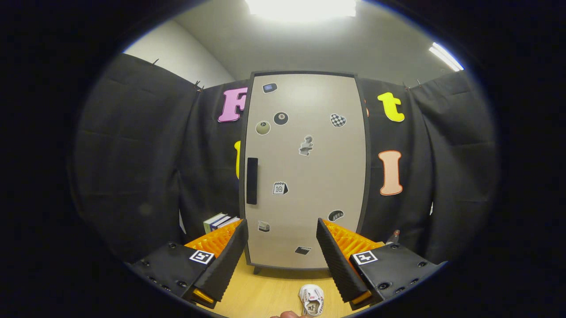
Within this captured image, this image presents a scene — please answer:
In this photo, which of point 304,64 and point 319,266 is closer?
point 319,266

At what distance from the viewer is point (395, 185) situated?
2.200 ft

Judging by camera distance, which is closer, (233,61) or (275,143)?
(275,143)

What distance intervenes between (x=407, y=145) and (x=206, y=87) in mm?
1786

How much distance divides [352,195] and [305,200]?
0.136 metres

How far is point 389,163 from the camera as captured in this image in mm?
689

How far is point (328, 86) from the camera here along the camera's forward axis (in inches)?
15.10

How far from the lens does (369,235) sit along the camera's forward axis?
27.34 inches

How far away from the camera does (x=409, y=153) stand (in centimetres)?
64.9

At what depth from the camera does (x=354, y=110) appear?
0.373m

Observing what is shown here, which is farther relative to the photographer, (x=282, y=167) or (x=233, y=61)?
(x=233, y=61)

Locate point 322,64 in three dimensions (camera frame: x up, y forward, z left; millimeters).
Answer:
(2023, 1904, -624)

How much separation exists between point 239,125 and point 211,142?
244mm

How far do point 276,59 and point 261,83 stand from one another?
2.363m

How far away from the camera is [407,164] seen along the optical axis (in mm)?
651

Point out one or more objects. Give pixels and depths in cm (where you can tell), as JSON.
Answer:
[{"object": "small white shoe", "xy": [311, 300]}, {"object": "shoe cabinet", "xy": [305, 168], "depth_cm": 39.2}, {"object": "dark handle", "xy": [252, 180], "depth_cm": 40.1}, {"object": "wooden table", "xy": [265, 293]}]

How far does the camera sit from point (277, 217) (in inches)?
15.83

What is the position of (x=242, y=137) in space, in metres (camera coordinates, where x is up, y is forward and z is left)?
(0.095, 0.412, 0.130)
